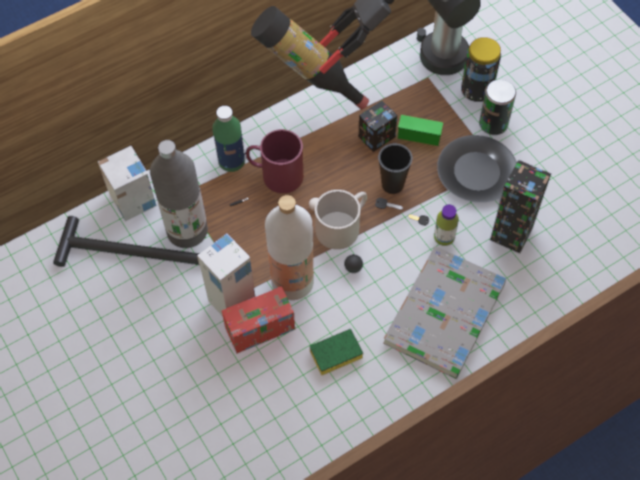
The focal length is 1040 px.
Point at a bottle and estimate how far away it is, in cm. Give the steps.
Position in the image: (290, 248)
Edges: (268, 249), (312, 246)
Apparent size = sqrt((312 - 268)**2 + (249 - 246)**2) = 44 px
Real size ~ 8.3 cm
Distance from the camera = focal length * real size / apparent size = 1040 * 8.3 / 44 = 196.2 cm
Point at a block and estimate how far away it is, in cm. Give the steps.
Position in the image: (419, 130)
Edges: (398, 126), (440, 134)
Apparent size = sqrt((440 - 398)**2 + (134 - 126)**2) = 43 px
Real size ~ 9.3 cm
Distance from the camera = focal length * real size / apparent size = 1040 * 9.3 / 43 = 224.9 cm
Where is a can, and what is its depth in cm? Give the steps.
Position in the image: (497, 107)
Edges: (482, 104), (511, 110)
Apparent size = sqrt((511 - 482)**2 + (110 - 104)**2) = 30 px
Real size ~ 6.4 cm
Distance from the camera = focal length * real size / apparent size = 1040 * 6.4 / 30 = 221.9 cm
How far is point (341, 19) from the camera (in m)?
2.20
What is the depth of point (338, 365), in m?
2.03
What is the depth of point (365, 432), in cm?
198.0
